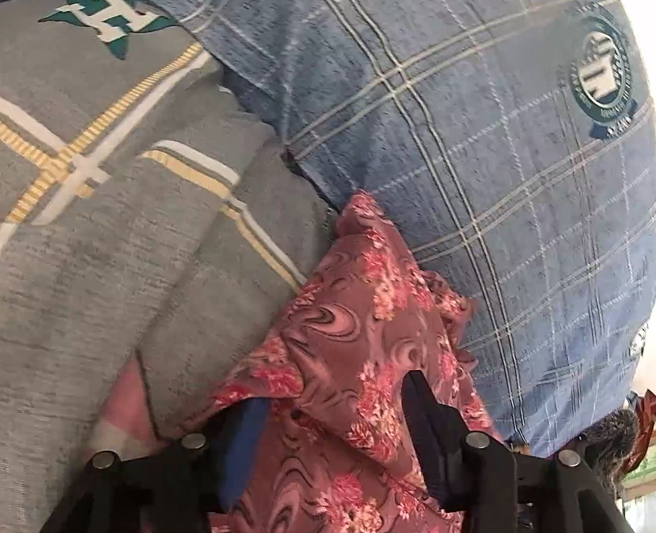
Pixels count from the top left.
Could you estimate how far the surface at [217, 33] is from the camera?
It's roughly 17.9 cm from the lens.

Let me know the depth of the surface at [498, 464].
About 6.0 cm from the camera.

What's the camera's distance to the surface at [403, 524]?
I'd say 16.2 cm.

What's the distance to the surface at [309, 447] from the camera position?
Depth: 13.0 cm.

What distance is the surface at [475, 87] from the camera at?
I'd say 20.9 cm.

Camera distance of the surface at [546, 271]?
It's 30.8 cm away.

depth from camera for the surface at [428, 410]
It's 9.1 cm away.

